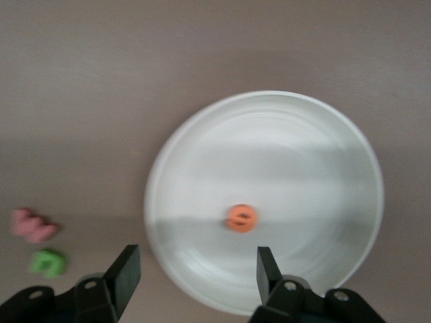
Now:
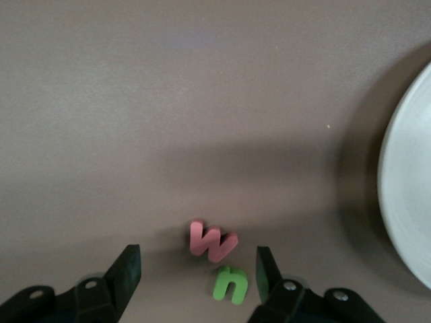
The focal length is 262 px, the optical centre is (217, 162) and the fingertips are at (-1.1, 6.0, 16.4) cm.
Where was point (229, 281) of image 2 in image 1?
[46, 259]
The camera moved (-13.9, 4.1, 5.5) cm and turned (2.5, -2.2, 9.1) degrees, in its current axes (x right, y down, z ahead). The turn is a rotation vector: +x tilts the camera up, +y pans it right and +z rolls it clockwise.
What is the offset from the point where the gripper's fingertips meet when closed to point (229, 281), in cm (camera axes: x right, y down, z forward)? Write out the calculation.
In image 1: (46, 259)
Lens distortion: small
Corrected for the turn = (46, 259) rotated by (-2.5, 2.2, -9.1) degrees = (75, 295)
Parallax in x = 75 - 229 = -154 px
Pixels from centre = 75 - 217 = -142 px
Depth = (focal length * move right - pixels from centre * move ahead) / parallax = (262 * (-13.9) - (-142) * 5.5) / (-154) = (-3641.8 - (-781)) / (-154) = -2860.8 / (-154) = 18.6 cm
Right of the camera = (x - centre x) * depth / focal length = (229 - 217) * 18.6 / 262 = 0.9 cm
Down from the camera = (y - centre y) * depth / focal length = (281 - 162) * 18.6 / 262 = 8.4 cm
From the fingertips = (right, down, depth) - fingertips = (0.9, 8.4, 18.6) - (-1.1, 6.0, 16.4) = (2.0, 2.4, 2.2) cm
Between the fingers? no
